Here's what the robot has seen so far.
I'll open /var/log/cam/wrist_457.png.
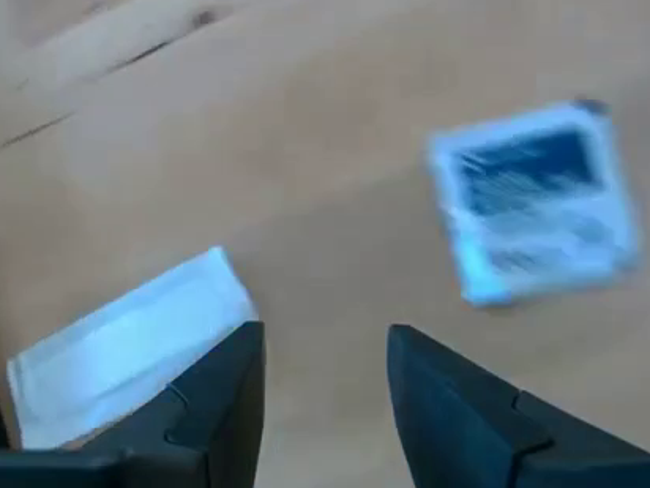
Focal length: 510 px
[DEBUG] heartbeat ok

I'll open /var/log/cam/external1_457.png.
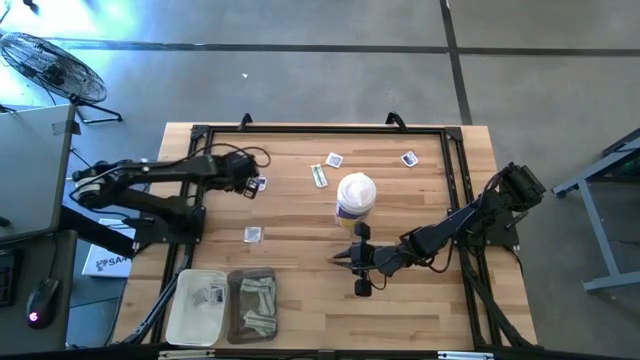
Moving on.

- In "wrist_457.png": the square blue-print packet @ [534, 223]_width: 57 millimeters
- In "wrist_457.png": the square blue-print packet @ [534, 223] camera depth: 170 millimeters
